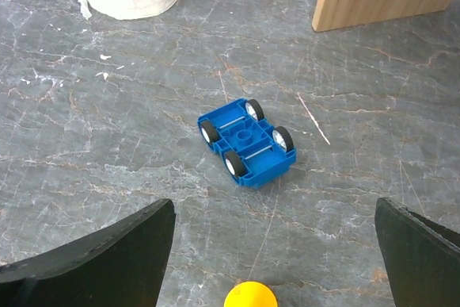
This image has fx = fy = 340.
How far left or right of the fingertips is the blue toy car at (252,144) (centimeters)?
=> Left: 2.1 cm
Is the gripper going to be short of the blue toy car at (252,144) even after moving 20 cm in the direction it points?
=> No
